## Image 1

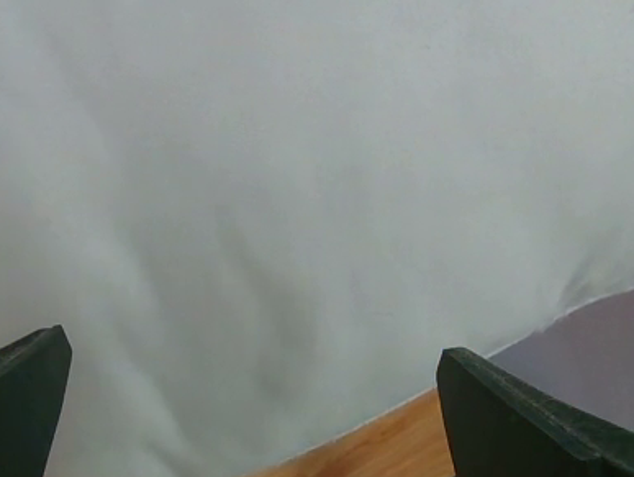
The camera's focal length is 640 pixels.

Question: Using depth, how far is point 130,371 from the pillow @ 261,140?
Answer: Straight line: 8.2 cm.

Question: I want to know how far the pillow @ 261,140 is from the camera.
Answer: Somewhere near 19.1 cm.

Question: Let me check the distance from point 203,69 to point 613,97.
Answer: The distance is about 12.9 cm.

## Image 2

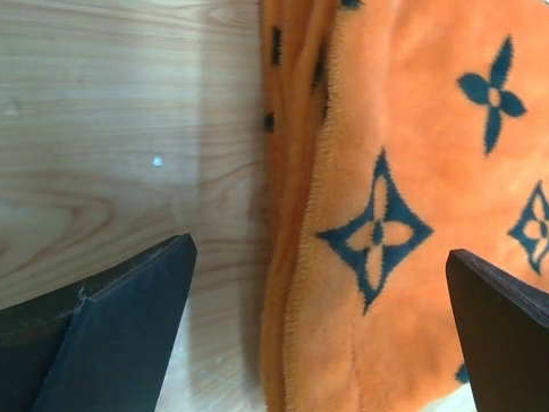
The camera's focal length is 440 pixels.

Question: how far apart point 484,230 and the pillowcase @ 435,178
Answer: Around 5.3 cm, point to point.

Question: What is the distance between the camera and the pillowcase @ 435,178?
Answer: 18.7 cm from the camera.

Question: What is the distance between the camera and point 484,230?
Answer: Depth: 21.6 cm.

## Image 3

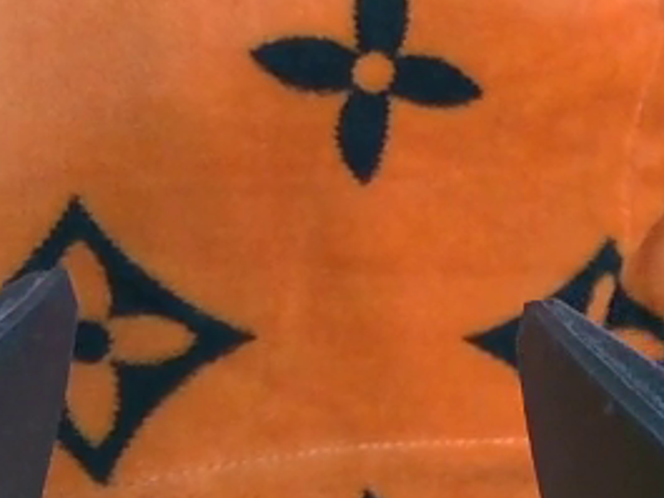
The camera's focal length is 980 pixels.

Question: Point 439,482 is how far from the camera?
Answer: Close to 25.6 cm.

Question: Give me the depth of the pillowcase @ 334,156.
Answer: I'd estimate 24.3 cm.

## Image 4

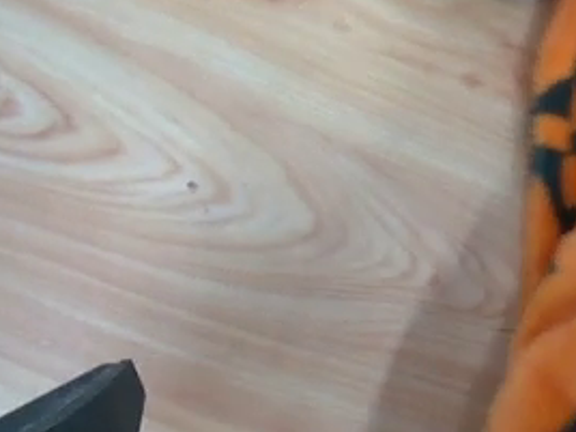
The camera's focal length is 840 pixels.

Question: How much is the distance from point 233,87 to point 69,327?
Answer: About 9.4 cm, straight-line.

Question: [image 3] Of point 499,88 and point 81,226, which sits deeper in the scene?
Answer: The farther one is point 499,88.

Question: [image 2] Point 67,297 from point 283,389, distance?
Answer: 8.3 cm

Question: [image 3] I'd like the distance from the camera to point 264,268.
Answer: Its depth is about 23.7 cm.

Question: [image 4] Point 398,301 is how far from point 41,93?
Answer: ~13.2 cm

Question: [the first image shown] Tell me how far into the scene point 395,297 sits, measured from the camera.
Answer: The depth is 21.4 cm.

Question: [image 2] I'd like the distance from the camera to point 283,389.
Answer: 14.9 cm, roughly.

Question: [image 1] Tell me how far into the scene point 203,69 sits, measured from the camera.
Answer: 18.7 cm.

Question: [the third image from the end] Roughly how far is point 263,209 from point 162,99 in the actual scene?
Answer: They're about 5.6 cm apart.

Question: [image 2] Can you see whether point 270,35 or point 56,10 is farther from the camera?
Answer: point 270,35

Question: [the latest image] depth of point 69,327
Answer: Roughly 26.4 cm.

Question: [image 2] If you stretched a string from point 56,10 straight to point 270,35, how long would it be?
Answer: My estimate is 6.8 cm.

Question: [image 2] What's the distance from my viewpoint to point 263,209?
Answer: I'd estimate 17.4 cm.

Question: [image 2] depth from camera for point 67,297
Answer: 9.4 cm from the camera.

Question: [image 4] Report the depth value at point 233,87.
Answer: Estimated at 28.7 cm.

